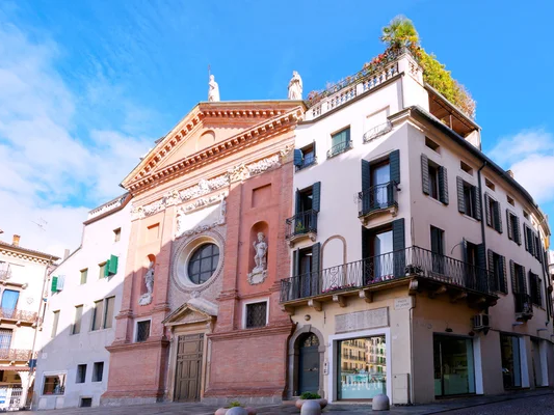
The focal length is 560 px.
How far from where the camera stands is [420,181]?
18.5 m

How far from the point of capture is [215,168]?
26.7 metres

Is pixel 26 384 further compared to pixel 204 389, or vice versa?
pixel 26 384

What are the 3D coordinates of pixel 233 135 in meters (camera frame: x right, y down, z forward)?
(-2.02, -3.35, 26.16)

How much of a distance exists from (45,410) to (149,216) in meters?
10.8

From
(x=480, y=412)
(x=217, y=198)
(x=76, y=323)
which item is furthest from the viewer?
(x=76, y=323)

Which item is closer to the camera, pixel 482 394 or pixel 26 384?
pixel 482 394

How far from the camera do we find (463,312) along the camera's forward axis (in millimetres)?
18766

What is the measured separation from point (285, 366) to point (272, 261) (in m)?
4.25

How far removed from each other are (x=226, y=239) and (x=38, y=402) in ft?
50.7

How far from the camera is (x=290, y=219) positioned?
71.3ft

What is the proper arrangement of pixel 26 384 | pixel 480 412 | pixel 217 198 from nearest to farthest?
1. pixel 480 412
2. pixel 217 198
3. pixel 26 384

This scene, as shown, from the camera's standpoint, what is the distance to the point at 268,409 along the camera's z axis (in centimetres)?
1760

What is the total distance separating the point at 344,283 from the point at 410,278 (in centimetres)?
301

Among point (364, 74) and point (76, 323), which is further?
point (76, 323)

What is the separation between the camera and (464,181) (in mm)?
21039

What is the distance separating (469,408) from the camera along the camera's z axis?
1437 cm

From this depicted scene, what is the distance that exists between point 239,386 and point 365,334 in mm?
6071

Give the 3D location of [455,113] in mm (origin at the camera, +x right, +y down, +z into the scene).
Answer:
(7301, -3842, 22958)

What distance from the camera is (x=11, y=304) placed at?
43709 millimetres

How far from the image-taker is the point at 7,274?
43493 millimetres

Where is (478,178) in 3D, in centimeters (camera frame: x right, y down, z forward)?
(788, -112, 2195)

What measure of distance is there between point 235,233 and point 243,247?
750mm
